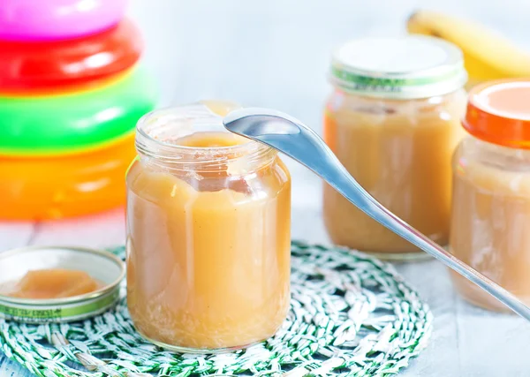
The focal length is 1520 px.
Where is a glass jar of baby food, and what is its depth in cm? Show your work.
Location: (206, 233)
Edges: (193, 104), (216, 350)
Span in pixels = √((216 - 193)² + (350 - 104)²) = 247 px
Real span ≈ 9.2 cm
Distance = focal length · real span / span in pixels = 1520 · 9.2 / 247 = 56.6 cm
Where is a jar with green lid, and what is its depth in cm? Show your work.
Location: (394, 138)
Edges: (385, 258), (403, 37)
Span in pixels = √((403 - 385)² + (258 - 37)²) = 222 px
Real span ≈ 9.4 cm
Distance = focal length · real span / span in pixels = 1520 · 9.4 / 222 = 64.4 cm
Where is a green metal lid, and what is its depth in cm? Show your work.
Location: (399, 67)
Edges: (332, 67), (463, 67)
Span in pixels = 463 - 332 = 131 px
Real span ≈ 5.5 cm
Distance = focal length · real span / span in pixels = 1520 · 5.5 / 131 = 63.8 cm
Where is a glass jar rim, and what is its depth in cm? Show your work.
Location: (188, 126)
Edges: (137, 128), (275, 151)
Span in pixels = √((275 - 137)² + (151 - 128)²) = 140 px
Real span ≈ 5.3 cm
Distance = focal length · real span / span in pixels = 1520 · 5.3 / 140 = 57.5 cm
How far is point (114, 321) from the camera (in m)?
0.599
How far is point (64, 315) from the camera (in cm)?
59.5
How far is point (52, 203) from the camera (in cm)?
71.7
